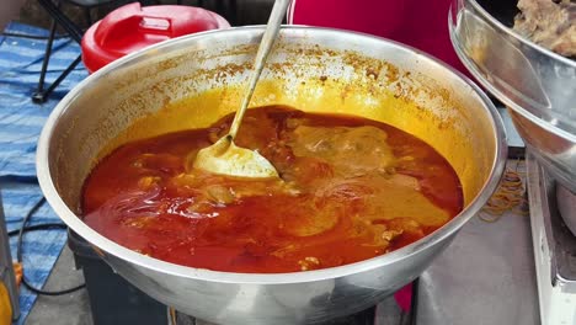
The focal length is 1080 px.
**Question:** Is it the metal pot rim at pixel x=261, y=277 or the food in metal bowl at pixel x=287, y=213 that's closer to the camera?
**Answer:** metal pot rim

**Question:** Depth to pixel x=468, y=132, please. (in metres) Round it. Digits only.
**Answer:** 1.4

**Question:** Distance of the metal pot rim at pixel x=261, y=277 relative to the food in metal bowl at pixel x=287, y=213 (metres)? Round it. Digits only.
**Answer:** 0.3

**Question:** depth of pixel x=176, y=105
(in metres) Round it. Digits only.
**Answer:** 1.6

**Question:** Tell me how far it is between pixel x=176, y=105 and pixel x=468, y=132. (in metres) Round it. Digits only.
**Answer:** 0.4

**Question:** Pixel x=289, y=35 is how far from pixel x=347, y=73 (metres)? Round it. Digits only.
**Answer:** 0.1

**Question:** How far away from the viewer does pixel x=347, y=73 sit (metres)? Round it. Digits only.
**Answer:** 1.6

